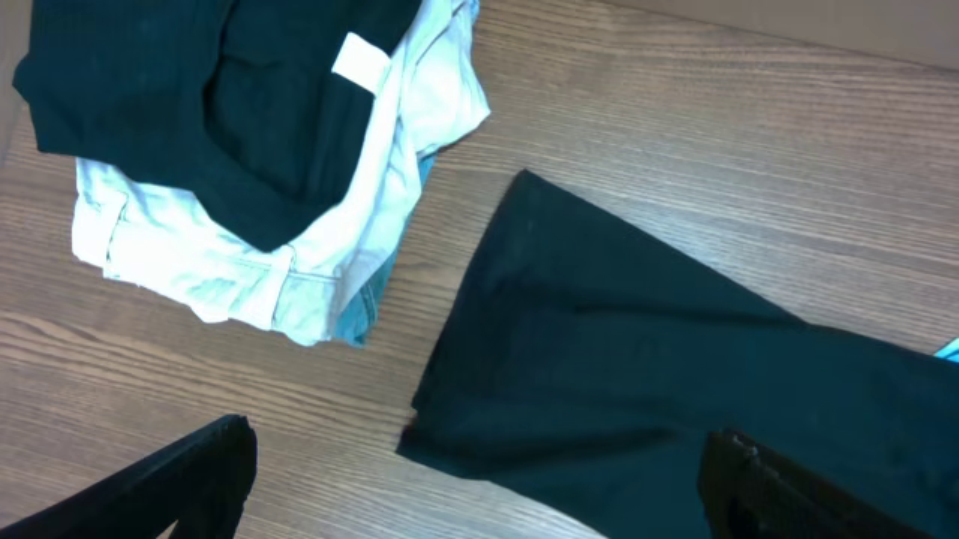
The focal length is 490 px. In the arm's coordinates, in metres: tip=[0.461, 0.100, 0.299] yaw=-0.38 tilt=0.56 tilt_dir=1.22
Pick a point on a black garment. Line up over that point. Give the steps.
Black garment: at (185, 90)
Where the gripper would land: (485, 350)
Offset right in the picture ≈ -0.167 m
Offset up in the picture ≈ 0.149 m
Picture right, in the arm's axes = (cos(yaw), sin(yaw)) = (cos(-0.38), sin(-0.38)) = (0.929, -0.371)
Picture up, in the arm's axes = (-sin(yaw), cos(yaw)) = (0.371, 0.929)
Move = offset right × picture right + offset up × picture up = -0.167 × (0.929, -0.371) + 0.149 × (0.371, 0.929) = (-0.100, 0.200) m
Goal = tip + move = (0.461, 0.100) + (-0.100, 0.200) = (0.361, 0.300) m
Distance to move = √((-0.100)² + 0.200²) = 0.224 m
Already lined up (within 0.02 m)? 0.224 ≥ 0.02, so no
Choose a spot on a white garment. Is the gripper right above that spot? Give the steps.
White garment: at (147, 237)
Where the gripper would land: (485, 350)
Offset right in the picture ≈ -0.234 m
Offset up in the picture ≈ 0.079 m
Picture right, in the arm's axes = (cos(yaw), sin(yaw)) = (cos(-0.38), sin(-0.38)) = (0.929, -0.371)
Picture up, in the arm's axes = (-sin(yaw), cos(yaw)) = (0.371, 0.929)
Move = offset right × picture right + offset up × picture up = -0.234 × (0.929, -0.371) + 0.079 × (0.371, 0.929) = (-0.188, 0.160) m
Goal = tip + move = (0.461, 0.100) + (-0.188, 0.160) = (0.273, 0.260) m
Distance to move = √((-0.188)² + 0.160²) = 0.247 m
Lined up (within 0.02 m)? 0.247 ≥ 0.02, so no
